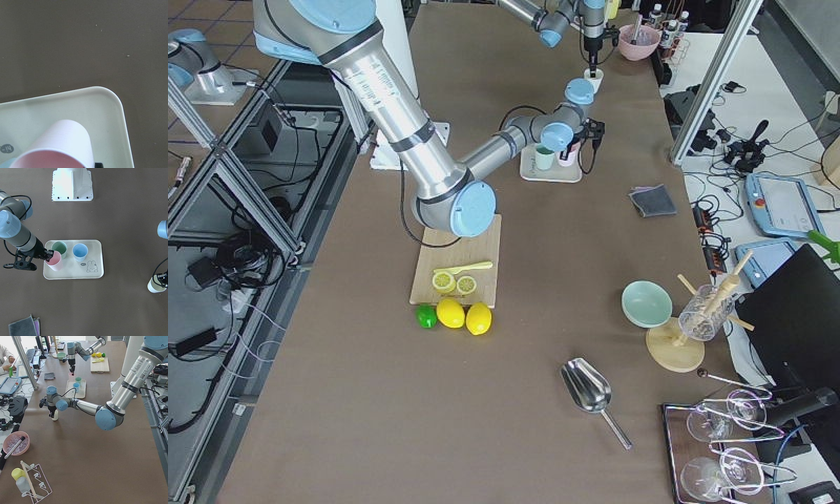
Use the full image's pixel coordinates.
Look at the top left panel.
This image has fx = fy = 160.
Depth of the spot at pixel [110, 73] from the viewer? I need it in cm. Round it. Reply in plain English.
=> The z-distance from the camera to the spot at pixel [110, 73] is 23 centimeters.
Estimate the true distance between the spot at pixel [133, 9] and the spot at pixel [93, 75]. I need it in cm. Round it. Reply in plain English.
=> distance from the spot at pixel [133, 9] to the spot at pixel [93, 75] is roughly 10 centimeters
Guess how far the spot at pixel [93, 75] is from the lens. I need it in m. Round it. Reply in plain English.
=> In camera coordinates, the spot at pixel [93, 75] has a depth of 0.23 meters.
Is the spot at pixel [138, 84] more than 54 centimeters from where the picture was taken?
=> no
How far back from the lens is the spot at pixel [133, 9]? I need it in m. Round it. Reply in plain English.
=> Relative to the camera, the spot at pixel [133, 9] sits at a depth of 0.21 meters.
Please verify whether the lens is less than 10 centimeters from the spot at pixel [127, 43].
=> no
